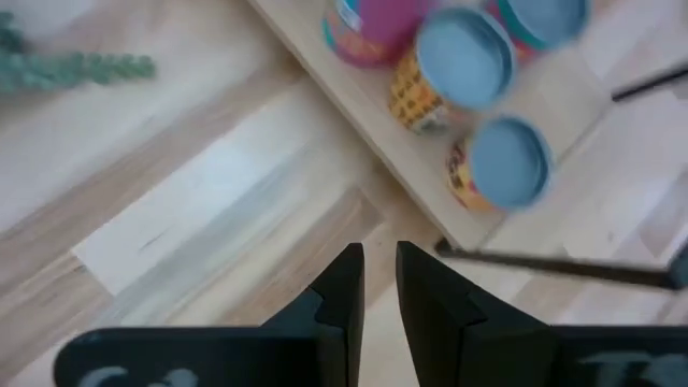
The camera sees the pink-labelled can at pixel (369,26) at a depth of 8.1 inches.
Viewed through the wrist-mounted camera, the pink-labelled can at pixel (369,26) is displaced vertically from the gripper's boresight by 3.2 inches up.
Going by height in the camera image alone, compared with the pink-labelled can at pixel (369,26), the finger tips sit lower.
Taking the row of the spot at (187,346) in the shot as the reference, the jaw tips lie above it.
